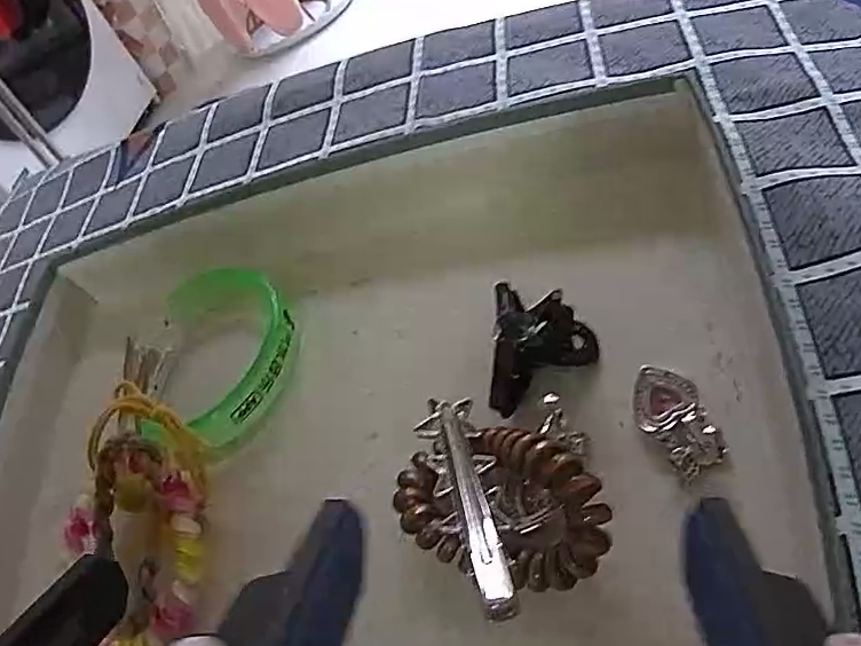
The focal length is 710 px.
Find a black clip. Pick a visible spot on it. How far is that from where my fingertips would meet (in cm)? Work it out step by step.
Where the fingertips would meet: at (526, 533), depth ≈ 12.9 cm
Black clip: at (549, 335), depth ≈ 19.6 cm
Ahead = object depth - fingertip depth = 19.6 - 12.9 = 6.7 cm
Right of the fingertips ≈ 0.7 cm
Down from the fingertips ≈ -3.8 cm
Total distance = √(ahead² + right² + down²) = √(6.7² + 0.7² + (-3.8)²) = 7.7 cm
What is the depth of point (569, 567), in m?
0.160
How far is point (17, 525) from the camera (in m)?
0.230
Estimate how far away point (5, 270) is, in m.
0.364
